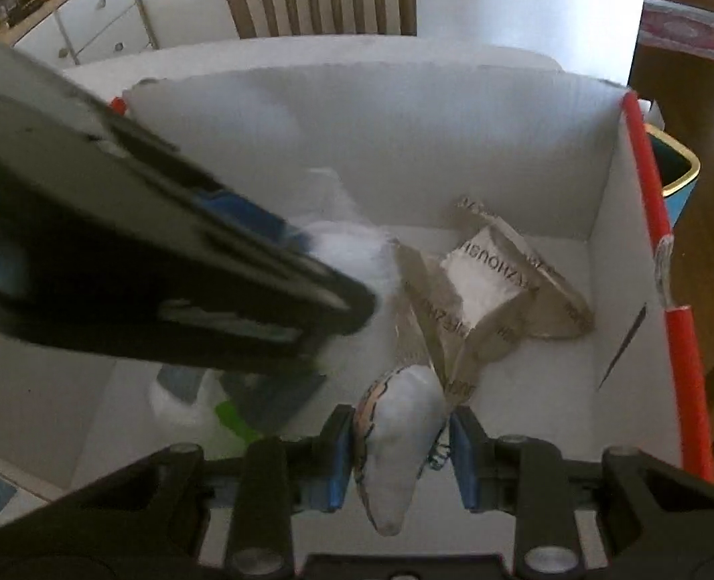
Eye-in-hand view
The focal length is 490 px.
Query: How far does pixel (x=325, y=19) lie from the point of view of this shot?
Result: 107.3 cm
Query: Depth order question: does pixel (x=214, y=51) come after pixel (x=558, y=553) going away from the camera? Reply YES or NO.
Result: YES
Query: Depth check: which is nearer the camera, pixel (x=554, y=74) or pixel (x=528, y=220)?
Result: pixel (x=554, y=74)
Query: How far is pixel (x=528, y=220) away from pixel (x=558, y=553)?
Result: 24.3 cm
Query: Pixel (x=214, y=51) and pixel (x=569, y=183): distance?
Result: 44.0 cm
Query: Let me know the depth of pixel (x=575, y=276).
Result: 26.2 cm
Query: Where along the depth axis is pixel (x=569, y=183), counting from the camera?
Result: 24.5 cm
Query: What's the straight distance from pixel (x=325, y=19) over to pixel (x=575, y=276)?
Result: 105.4 cm
